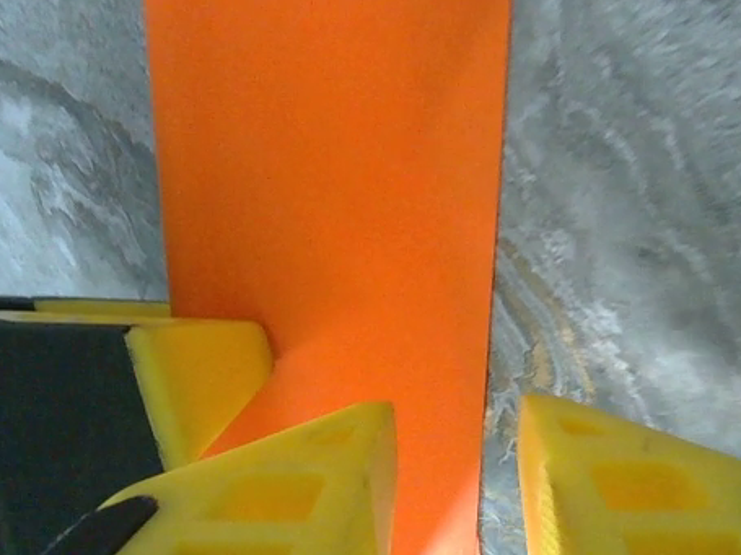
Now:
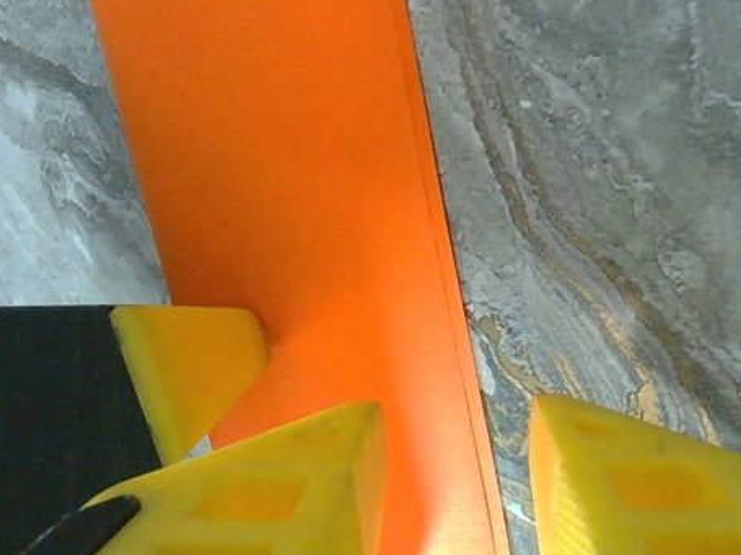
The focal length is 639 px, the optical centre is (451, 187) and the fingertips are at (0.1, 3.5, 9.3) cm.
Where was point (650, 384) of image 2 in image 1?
[540, 343]
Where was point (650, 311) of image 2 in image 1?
[537, 281]
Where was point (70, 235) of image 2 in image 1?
[57, 241]
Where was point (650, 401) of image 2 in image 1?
[542, 357]
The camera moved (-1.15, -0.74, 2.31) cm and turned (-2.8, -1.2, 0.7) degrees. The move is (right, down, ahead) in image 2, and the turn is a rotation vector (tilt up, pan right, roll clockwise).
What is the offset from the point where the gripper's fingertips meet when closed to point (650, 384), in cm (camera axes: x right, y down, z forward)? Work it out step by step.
Same point in image 1: (540, 343)
Lens distortion: small
Corrected for the turn = (540, 343) rotated by (2.8, 1.2, -0.7) degrees = (554, 310)
Shift in x = 554 − 650 = -96 px
Pixels from centre = 554 − 451 = 103 px
Depth = (focal length × move right − pixels from centre × move ahead) / shift = (639 × (-1.15) − 103 × 2.31) / (-96) = (-734.85 − 237.93) / (-96) = -972.78 / (-96) = 10.1 cm
Right of the camera = (x − centre x) × depth / focal length = (650 − 451) × 10.1 / 639 = 3.1 cm
Down from the camera = (y − centre y) × depth / focal length = (384 − 187) × 10.1 / 639 = 3.1 cm
Offset = (right, down, depth) − fingertips = (3.1, 3.1, 10.1) − (0.1, 3.5, 9.3) = (3.0, -0.4, 0.8) cm
Would closing now pinch that exact spot? maybe
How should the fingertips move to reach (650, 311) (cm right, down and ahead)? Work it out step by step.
Same point in image 1: (537, 281)
Lens distortion: small
Corrected for the turn = (537, 281) rotated by (2.8, 1.2, -0.7) degrees = (551, 248)
Shift in x = 551 − 650 = -99 px
Pixels from centre = 551 − 451 = 100 px
Depth = (focal length × move right − pixels from centre × move ahead) / shift = (639 × (-1.15) − 100 × 2.31) / (-99) = (-734.85 − 231) / (-99) = -965.85 / (-99) = 9.8 cm
Right of the camera = (x − centre x) × depth / focal length = (650 − 451) × 9.8 / 639 = 3.1 cm
Down from the camera = (y − centre y) × depth / focal length = (311 − 187) × 9.8 / 639 = 1.9 cm
Offset = (right, down, depth) − fingertips = (3.1, 1.9, 9.8) − (0.1, 3.5, 9.3) = (3.0, -1.6, 0.5) cm
Would closing now pinch that exact spot? maybe
